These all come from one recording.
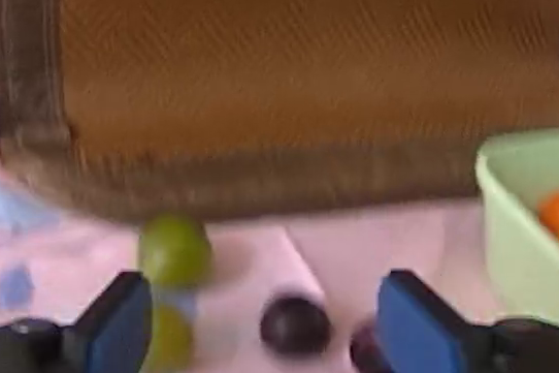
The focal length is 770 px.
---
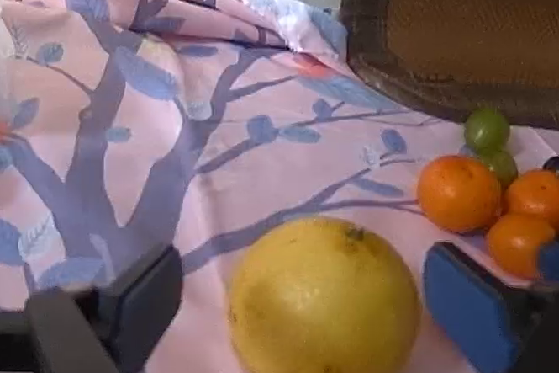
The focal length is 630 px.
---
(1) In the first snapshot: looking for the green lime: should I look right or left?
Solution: Left.
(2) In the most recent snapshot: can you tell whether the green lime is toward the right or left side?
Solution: Right.
